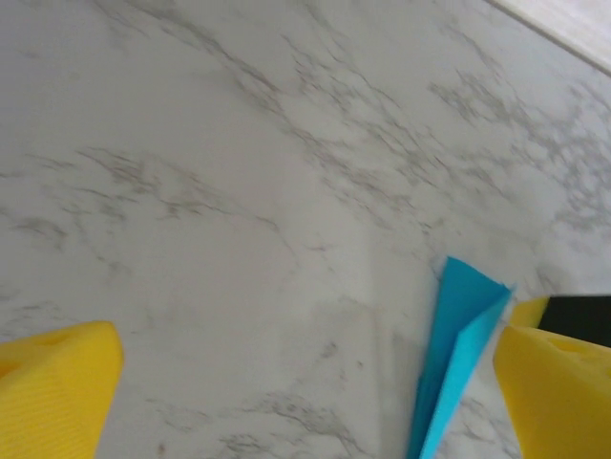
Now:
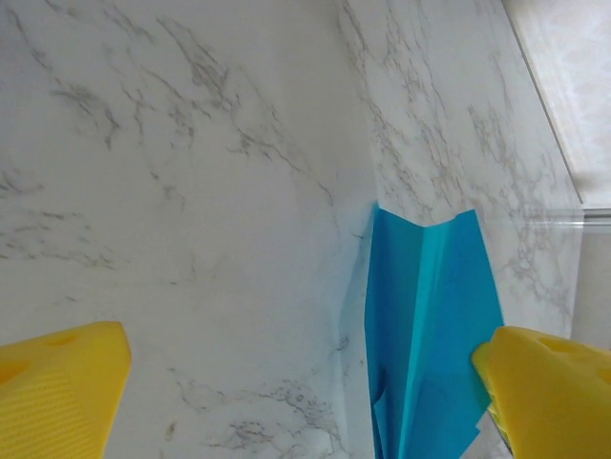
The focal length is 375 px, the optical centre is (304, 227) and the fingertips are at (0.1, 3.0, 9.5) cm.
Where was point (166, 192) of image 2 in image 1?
[113, 267]
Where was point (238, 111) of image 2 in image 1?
[159, 188]
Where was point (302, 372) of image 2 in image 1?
[286, 383]
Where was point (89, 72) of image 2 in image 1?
[35, 206]
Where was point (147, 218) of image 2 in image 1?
[101, 290]
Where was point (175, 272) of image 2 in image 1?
[133, 323]
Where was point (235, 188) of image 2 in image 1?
[172, 246]
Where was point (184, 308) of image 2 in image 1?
[149, 349]
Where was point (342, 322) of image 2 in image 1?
[320, 330]
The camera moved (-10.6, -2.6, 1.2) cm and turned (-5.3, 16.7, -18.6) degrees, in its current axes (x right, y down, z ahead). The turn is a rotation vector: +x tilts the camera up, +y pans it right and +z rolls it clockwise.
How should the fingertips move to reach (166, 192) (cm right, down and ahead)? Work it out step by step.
Same point in image 1: (113, 267)
Lens distortion: small
Without the rotation = (113, 267) rotated by (5.3, -16.7, 18.6) degrees = (-51, 139)
Parallax in x = -51 - 166 = -217 px
Pixels from centre = -51 - 304 = -355 px
Depth = (focal length * move right - pixels from centre * move ahead) / parallax = (375 * (-10.6) - (-355) * 1.2) / (-217) = (-3975 - (-426)) / (-217) = -3549 / (-217) = 16.4 cm
Right of the camera = (x - centre x) * depth / focal length = (166 - 304) * 16.4 / 375 = -6.0 cm
Down from the camera = (y - centre y) * depth / focal length = (192 - 227) * 16.4 / 375 = -1.5 cm
From the fingertips = (right, down, depth) - fingertips = (-6.0, -1.5, 16.4) - (0.1, 3.0, 9.5) = (-6.1, -4.5, 6.9) cm
Between the fingers? no
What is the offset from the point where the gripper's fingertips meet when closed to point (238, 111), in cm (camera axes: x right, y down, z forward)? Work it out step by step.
Same point in image 1: (159, 188)
Lens distortion: small
Without the rotation = (159, 188) rotated by (5.3, -16.7, 18.6) degrees = (42, 70)
Parallax in x = 42 - 238 = -196 px
Pixels from centre = 42 - 304 = -262 px
Depth = (focal length * move right - pixels from centre * move ahead) / parallax = (375 * (-10.6) - (-262) * 1.2) / (-196) = (-3975 - (-314.4)) / (-196) = -3660.6 / (-196) = 18.7 cm
Right of the camera = (x - centre x) * depth / focal length = (238 - 304) * 18.7 / 375 = -3.3 cm
Down from the camera = (y - centre y) * depth / focal length = (111 - 227) * 18.7 / 375 = -5.8 cm
From the fingertips = (right, down, depth) - fingertips = (-3.3, -5.8, 18.7) - (0.1, 3.0, 9.5) = (-3.4, -8.8, 9.2) cm
Between the fingers? no
